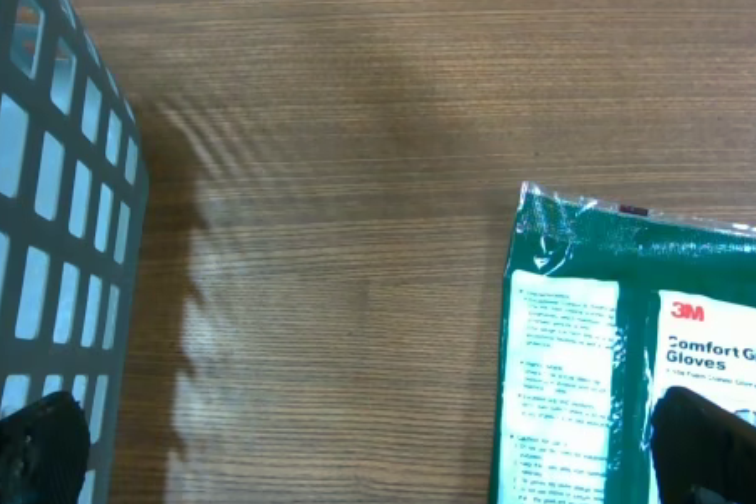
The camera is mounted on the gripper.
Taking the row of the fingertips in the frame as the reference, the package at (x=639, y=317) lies above it.
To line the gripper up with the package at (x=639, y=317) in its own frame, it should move 5.1 inches right and 3.1 inches down.
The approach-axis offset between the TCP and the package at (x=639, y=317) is 5.7 inches.
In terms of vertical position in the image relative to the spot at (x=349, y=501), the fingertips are further up.
